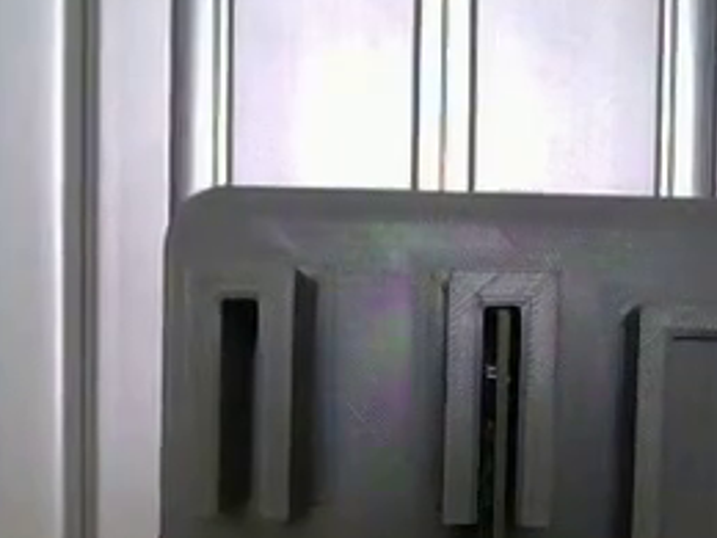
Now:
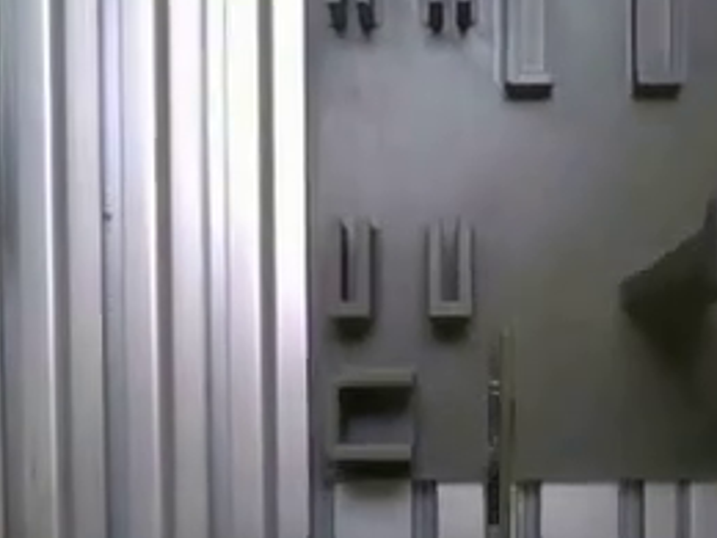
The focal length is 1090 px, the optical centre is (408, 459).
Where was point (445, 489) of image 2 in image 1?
out of view
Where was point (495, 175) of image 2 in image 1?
out of view
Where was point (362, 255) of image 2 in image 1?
out of view
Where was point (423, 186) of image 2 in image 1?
out of view
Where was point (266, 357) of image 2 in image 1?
out of view
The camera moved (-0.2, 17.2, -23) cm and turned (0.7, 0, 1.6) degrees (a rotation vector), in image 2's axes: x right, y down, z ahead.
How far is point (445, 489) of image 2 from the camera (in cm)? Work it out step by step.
Match in image 1: out of view, so can't triangulate
Depth by eye ≈ 41.6 cm
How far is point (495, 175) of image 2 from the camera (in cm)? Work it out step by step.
Match in image 1: out of view, so can't triangulate
Depth by eye ≈ 40.2 cm
